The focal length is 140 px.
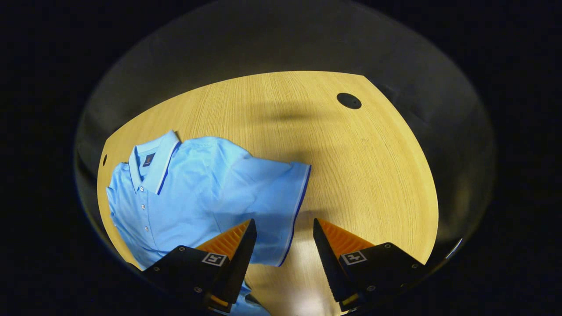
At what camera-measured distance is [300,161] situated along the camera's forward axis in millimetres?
181

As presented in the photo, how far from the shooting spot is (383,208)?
0.492 feet

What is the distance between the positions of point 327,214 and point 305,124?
14.8 centimetres

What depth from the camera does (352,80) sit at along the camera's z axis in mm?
268

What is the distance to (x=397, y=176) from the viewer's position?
167 millimetres

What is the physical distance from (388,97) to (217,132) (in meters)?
0.49

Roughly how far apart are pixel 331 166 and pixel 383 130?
0.14m

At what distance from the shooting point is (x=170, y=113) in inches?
9.04

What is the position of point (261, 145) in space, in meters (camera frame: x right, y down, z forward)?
(-0.027, -0.025, 0.191)

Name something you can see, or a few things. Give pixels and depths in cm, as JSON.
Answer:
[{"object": "light blue polo shirt", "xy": [193, 193], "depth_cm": 15.1}]

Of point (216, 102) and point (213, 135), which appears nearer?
point (213, 135)

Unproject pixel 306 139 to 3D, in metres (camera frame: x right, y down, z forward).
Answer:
(0.035, -0.035, 0.195)

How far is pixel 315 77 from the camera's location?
0.863 ft

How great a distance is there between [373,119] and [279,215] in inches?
9.74

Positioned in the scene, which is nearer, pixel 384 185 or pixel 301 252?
pixel 301 252

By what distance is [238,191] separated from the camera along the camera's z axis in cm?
16.3

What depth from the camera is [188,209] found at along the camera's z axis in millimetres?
141

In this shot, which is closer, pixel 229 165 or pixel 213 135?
pixel 229 165
